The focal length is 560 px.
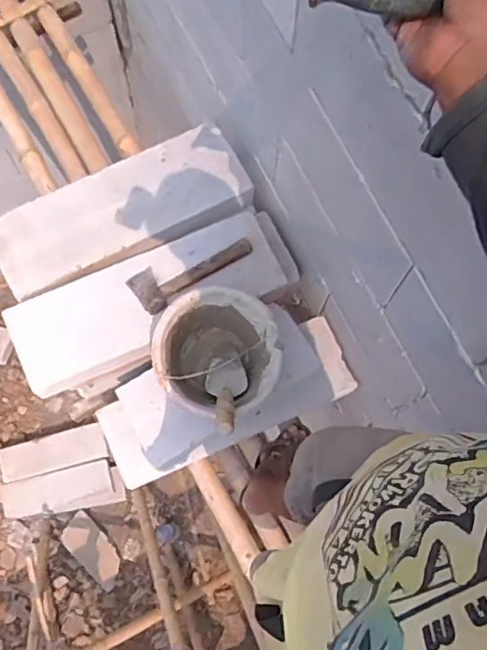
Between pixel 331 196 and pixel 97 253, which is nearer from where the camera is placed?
pixel 331 196

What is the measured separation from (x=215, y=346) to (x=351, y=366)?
0.349m

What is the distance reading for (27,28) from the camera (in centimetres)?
192.8

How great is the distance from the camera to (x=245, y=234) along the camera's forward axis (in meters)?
1.351

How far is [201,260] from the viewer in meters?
1.335

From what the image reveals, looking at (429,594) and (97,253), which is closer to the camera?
(429,594)

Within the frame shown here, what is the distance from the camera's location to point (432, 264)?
855 mm

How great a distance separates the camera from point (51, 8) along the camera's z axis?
197.2 centimetres

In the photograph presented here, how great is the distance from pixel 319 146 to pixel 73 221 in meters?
0.584

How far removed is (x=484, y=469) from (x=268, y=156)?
1.172 meters

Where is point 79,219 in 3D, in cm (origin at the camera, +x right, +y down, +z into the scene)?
(-38.3, -24.0, 132.7)

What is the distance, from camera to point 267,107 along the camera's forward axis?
128.9 cm

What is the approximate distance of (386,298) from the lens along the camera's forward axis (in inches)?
42.68

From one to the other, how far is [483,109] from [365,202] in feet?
1.696

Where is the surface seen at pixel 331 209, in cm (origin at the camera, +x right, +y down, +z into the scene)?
(17.3, -22.3, 114.5)

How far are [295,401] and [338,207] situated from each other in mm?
502

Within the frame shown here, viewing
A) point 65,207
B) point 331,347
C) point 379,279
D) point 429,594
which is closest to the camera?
point 429,594

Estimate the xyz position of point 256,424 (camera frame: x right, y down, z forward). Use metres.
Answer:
(0.032, 0.248, 1.369)

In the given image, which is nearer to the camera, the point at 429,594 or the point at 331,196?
the point at 429,594

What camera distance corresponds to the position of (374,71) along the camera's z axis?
0.811m

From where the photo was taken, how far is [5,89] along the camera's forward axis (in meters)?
1.790

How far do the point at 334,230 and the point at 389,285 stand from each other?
188mm

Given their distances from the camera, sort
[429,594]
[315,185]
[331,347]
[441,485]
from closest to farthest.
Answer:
1. [429,594]
2. [441,485]
3. [315,185]
4. [331,347]
